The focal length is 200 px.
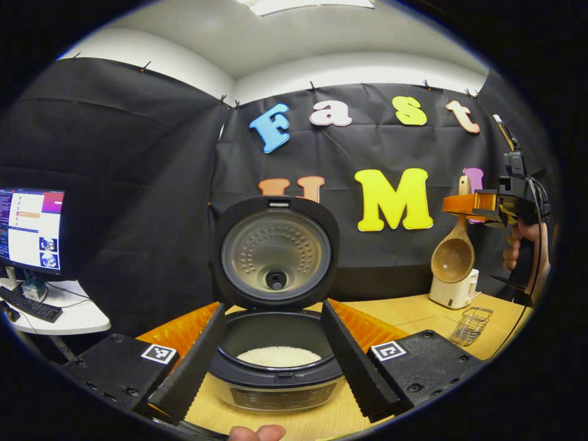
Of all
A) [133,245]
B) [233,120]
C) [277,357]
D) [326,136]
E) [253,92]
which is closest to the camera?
[277,357]

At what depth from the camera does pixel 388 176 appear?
74.6cm

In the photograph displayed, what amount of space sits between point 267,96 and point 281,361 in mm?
1475

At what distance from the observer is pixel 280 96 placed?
101.3 centimetres

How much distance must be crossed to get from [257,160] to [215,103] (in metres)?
0.590

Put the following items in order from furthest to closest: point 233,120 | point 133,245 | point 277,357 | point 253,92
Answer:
point 253,92 > point 233,120 > point 133,245 > point 277,357

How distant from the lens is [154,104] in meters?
0.601

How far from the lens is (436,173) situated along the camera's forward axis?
26.51 inches

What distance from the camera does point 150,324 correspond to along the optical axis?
58.8 centimetres

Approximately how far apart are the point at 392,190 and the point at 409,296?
53.4cm

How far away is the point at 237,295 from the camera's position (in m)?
0.324

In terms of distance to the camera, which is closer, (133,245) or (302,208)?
(302,208)

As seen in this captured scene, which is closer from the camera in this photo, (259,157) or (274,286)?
(274,286)

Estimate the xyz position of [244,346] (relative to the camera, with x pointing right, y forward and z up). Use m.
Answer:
(-0.083, 0.278, -0.264)

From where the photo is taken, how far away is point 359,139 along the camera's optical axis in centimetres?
81.0

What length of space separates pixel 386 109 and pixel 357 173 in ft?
1.479

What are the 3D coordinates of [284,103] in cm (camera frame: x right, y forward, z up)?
(-3.8, 99.3, 81.0)

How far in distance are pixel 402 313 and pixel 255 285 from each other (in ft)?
1.829

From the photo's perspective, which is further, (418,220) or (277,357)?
(418,220)

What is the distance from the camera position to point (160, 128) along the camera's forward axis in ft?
2.224

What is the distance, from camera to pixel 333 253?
332 millimetres

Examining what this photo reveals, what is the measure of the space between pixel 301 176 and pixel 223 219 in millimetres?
675

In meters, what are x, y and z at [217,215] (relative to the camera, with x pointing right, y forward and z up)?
(-0.383, 0.920, 0.027)
